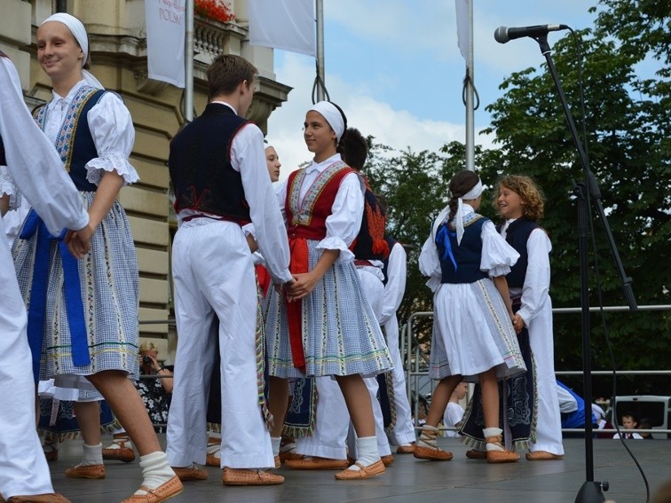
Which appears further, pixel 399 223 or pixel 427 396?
pixel 399 223

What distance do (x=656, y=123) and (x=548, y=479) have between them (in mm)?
26212

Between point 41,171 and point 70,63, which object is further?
point 70,63

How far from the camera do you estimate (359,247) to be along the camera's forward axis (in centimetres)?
797

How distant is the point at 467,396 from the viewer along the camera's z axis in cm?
1915

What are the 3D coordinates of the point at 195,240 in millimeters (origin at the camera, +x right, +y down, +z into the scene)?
(-649, -49, 5919)

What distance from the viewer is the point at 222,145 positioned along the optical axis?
5.86 m

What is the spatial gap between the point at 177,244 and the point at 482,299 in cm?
299

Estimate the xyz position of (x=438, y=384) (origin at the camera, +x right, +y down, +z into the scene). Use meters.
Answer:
(0.71, 0.91, 8.74)

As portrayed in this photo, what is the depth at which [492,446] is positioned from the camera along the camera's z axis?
827cm

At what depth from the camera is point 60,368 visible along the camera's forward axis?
196 inches

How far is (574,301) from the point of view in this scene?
30.2m

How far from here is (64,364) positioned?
4.99 metres

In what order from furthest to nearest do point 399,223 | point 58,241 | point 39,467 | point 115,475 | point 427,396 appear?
point 399,223
point 427,396
point 115,475
point 58,241
point 39,467

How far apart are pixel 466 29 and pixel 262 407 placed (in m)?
16.1

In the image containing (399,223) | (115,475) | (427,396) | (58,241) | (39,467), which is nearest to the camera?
(39,467)

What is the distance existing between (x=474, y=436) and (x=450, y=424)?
681cm

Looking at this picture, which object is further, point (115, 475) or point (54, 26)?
point (115, 475)

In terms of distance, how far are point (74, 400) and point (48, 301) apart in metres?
1.47

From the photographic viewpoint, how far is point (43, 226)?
5232 millimetres

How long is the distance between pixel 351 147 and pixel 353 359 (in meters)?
2.04

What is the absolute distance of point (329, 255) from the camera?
257 inches

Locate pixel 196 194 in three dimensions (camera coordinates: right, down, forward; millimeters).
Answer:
(-646, -264, 5922)
